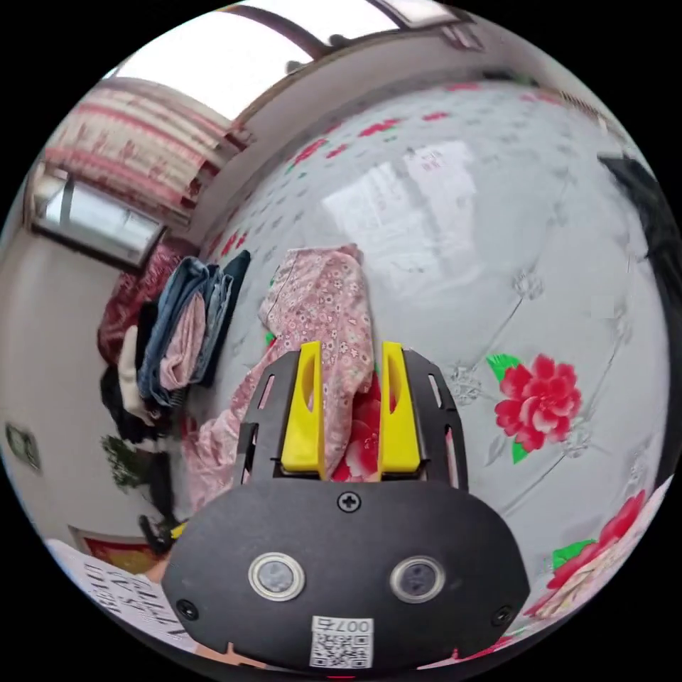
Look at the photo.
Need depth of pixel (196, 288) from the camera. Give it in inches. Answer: 15.3 in
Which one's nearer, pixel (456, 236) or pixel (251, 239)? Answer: pixel (456, 236)
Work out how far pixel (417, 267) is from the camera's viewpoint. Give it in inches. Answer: 8.7 in
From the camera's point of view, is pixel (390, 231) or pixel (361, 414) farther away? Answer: pixel (390, 231)
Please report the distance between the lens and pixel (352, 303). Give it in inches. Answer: 9.6 in
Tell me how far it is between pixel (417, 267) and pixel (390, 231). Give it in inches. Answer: 3.2 in
